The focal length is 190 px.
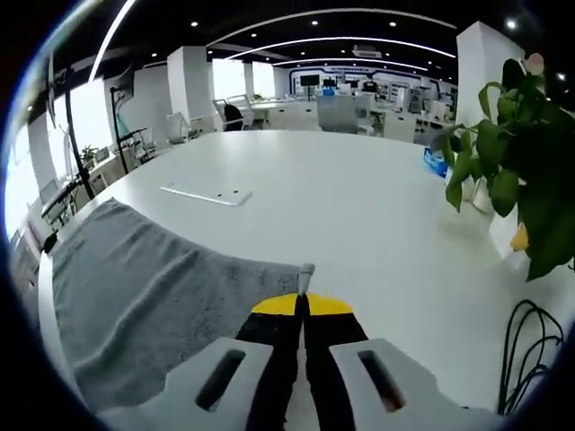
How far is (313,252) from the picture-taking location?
0.227 metres

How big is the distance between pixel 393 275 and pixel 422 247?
0.072 meters

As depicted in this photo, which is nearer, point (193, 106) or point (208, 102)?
point (193, 106)

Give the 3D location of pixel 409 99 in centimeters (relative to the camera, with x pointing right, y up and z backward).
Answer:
(175.5, 173.7, -225.0)

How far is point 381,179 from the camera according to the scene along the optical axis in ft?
1.257

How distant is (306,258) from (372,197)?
7.12 inches

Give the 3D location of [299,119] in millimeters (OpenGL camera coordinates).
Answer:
(25, 1186, -2329)

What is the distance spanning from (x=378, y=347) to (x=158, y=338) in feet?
0.675

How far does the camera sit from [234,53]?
4085mm

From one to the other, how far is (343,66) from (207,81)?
4.448 metres

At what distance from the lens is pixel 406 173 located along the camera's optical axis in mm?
407

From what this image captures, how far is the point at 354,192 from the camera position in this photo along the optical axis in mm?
339

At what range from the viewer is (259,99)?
5.096 m

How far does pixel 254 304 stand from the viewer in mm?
170

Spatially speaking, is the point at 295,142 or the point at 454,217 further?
the point at 295,142

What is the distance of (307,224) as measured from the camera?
0.890ft

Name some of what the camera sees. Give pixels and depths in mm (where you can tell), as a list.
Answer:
- flat white strip [207,193]: 365 mm
- towel [144,287]: 171 mm
- table [341,197]: 326 mm
- green potted plant [526,162]

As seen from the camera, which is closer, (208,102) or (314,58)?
(208,102)
